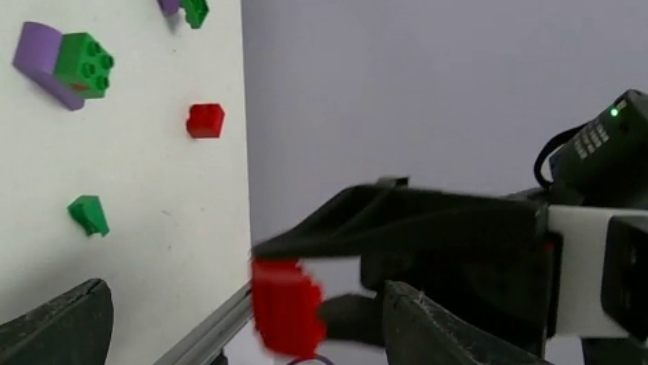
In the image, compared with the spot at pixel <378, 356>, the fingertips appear higher.
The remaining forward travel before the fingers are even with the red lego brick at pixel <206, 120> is 14.5 in.
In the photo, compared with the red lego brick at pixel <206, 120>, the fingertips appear lower.
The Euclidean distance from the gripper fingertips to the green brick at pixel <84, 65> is 10.3 in.
